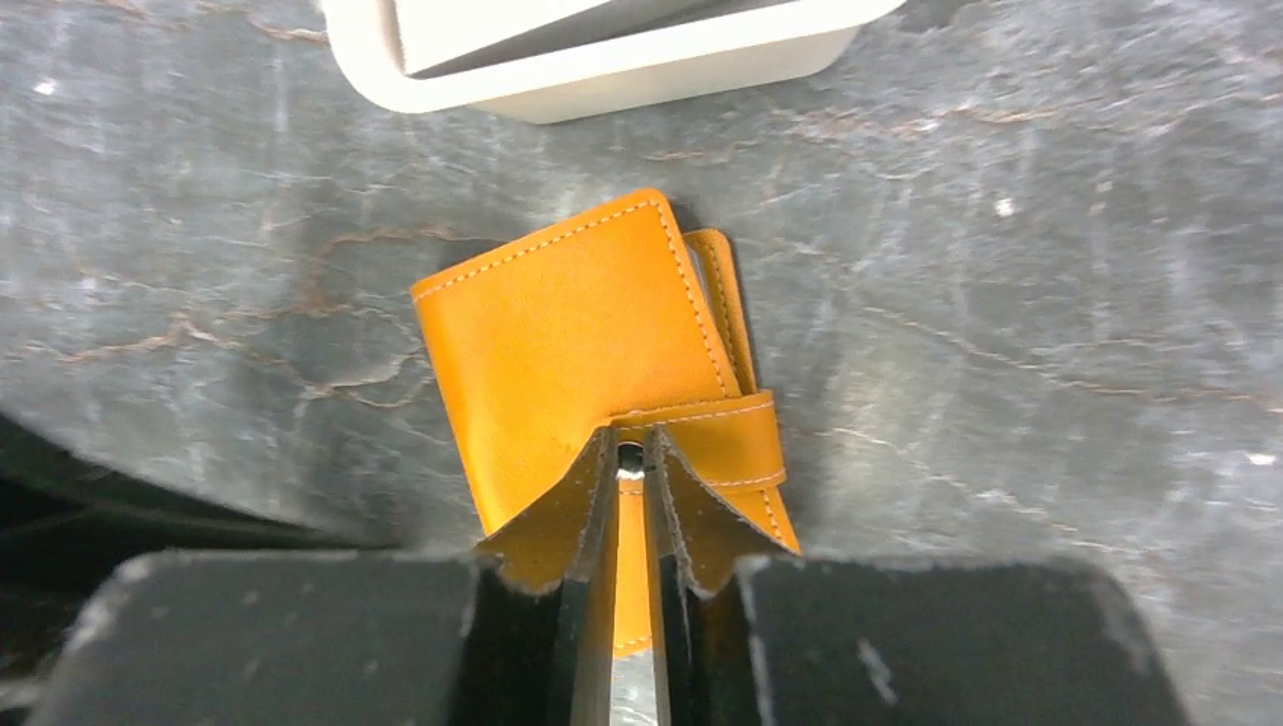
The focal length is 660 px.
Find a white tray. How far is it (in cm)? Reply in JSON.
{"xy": [790, 37], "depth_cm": 9.8}
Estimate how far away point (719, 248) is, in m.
0.157
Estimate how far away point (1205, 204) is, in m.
0.140
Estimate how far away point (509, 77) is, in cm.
10.7
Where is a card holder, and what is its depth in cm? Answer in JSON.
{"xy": [581, 336], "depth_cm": 15.4}
